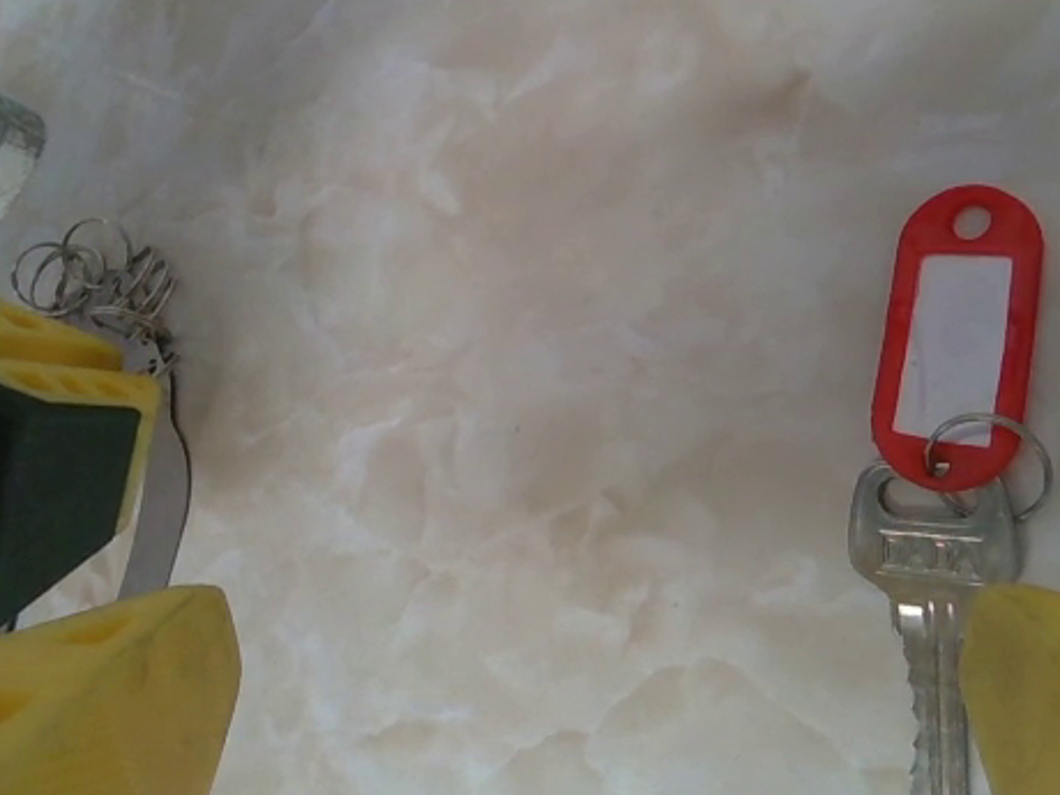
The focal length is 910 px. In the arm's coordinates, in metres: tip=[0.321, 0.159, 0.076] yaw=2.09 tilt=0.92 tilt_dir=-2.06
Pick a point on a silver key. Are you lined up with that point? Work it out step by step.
Silver key: pixel (929, 565)
Going straight down, the gripper lands at: (834, 603)
Gap right in the picture ~ 0.016 m
Gap up in the picture ~ 0.006 m
Picture right, in the arm's axes = (cos(yaw), sin(yaw)) = (cos(2.09), sin(2.09)) = (-0.496, 0.868)
Picture up, in the arm's axes = (-sin(yaw), cos(yaw)) = (-0.868, -0.496)
Move = gap right * picture right + gap up * picture up = 0.016 * (-0.496, 0.868) + 0.006 * (-0.868, -0.496) = (-0.013, 0.011) m
New position = tip + move = (0.321, 0.159) + (-0.013, 0.011) = (0.308, 0.170) m
Distance to move = sqrt((-0.013)**2 + 0.011**2) = 0.017 m
Lined up (within 0.02 m)? 0.017 < 0.02, so yes
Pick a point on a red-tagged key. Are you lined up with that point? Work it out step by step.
Red-tagged key: pixel (971, 250)
Going straight down, the gripper lands at: (834, 603)
Gap right in the picture ~ 0.028 m
Gap up in the picture ~ 0.054 m
Picture right, in the arm's axes = (cos(yaw), sin(yaw)) = (cos(2.09), sin(2.09)) = (-0.496, 0.868)
Picture up, in the arm's axes = (-sin(yaw), cos(yaw)) = (-0.868, -0.496)
Move = gap right * picture right + gap up * picture up = 0.028 * (-0.496, 0.868) + 0.054 * (-0.868, -0.496) = (-0.061, -0.002) m
New position = tip + move = (0.321, 0.159) + (-0.061, -0.002) = (0.260, 0.157) m
Distance to move = sqrt((-0.061)**2 + (-0.002)**2) = 0.061 m
Lined up (within 0.02 m)? 0.061 >= 0.02, so no
